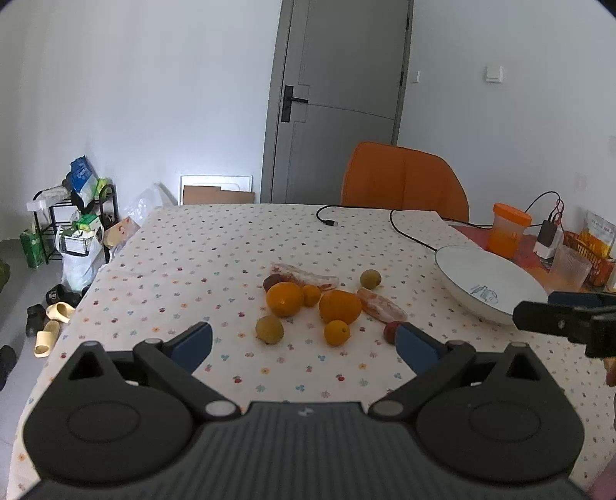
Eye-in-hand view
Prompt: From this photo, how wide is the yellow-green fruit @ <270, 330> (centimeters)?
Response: approximately 2.6 cm

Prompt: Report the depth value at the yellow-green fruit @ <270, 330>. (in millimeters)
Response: approximately 259 mm

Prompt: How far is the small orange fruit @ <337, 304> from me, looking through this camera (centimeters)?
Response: approximately 28.6 cm

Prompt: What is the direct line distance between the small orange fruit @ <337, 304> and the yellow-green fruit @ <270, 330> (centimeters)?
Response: approximately 7.2 cm

